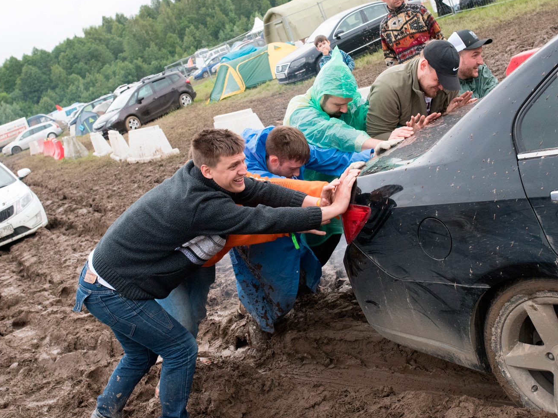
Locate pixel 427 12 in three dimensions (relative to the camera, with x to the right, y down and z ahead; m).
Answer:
(1.64, -2.17, 6.08)

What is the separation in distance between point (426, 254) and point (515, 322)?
0.45 metres

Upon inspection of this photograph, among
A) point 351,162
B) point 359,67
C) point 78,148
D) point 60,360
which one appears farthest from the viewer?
point 78,148

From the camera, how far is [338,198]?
110 inches

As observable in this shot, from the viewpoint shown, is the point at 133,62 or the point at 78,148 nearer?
the point at 78,148

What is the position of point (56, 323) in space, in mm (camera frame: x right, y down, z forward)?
(-2084, 1081, 5595)

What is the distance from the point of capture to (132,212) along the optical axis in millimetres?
2945

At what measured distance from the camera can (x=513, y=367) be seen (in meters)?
2.34

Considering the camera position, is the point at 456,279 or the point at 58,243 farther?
the point at 58,243

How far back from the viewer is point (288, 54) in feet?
62.7

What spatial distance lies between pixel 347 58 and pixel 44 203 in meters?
8.44

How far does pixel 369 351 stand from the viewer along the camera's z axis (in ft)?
11.7

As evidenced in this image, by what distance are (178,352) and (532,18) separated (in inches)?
467

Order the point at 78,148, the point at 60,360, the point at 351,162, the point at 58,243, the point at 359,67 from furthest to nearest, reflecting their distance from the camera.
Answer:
1. the point at 78,148
2. the point at 359,67
3. the point at 58,243
4. the point at 60,360
5. the point at 351,162

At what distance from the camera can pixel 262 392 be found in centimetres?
356

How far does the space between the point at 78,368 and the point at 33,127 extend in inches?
1584

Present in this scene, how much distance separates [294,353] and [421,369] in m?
0.94

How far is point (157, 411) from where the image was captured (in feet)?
12.0

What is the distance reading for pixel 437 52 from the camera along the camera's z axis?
3593 mm

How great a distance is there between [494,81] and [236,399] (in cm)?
326

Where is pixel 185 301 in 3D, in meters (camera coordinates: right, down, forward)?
(-0.58, 0.58, 3.63)

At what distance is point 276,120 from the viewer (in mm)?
12474

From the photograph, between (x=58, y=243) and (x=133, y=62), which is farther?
(x=133, y=62)
